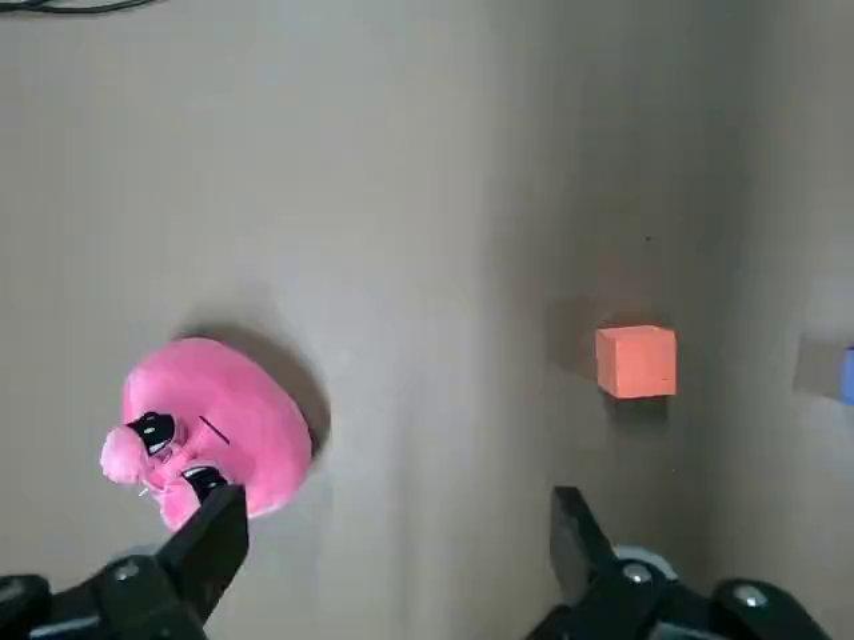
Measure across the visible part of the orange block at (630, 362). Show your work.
Actual span ≈ 7.6 cm
Edges: (598, 362), (675, 362)
Apparent span = 675 − 598 = 77 px
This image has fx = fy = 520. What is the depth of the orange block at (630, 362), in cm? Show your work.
Depth = focal length × actual span ÷ apparent span = 520 × 7.6 ÷ 77 = 51.3 cm
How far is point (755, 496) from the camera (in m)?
0.587
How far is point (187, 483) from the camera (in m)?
0.411
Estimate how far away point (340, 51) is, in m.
0.526
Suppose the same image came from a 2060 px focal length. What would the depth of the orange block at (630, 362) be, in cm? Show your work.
Depth = focal length × actual span ÷ apparent span = 2060 × 7.6 ÷ 77 = 203.3 cm
